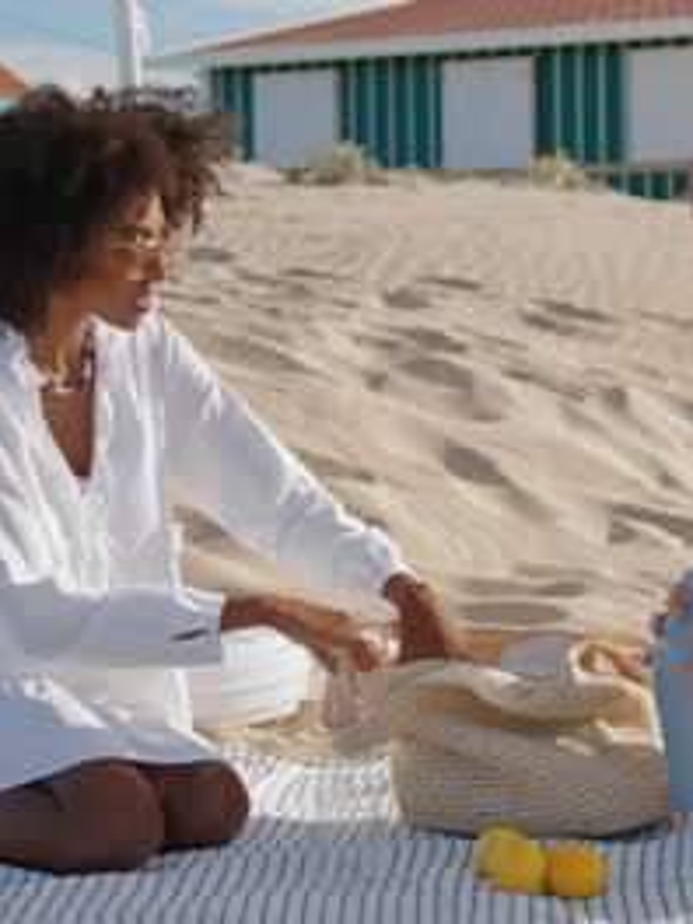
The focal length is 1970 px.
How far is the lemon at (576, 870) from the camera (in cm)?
313.9
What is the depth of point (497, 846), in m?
3.229
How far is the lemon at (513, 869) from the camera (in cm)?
314.6
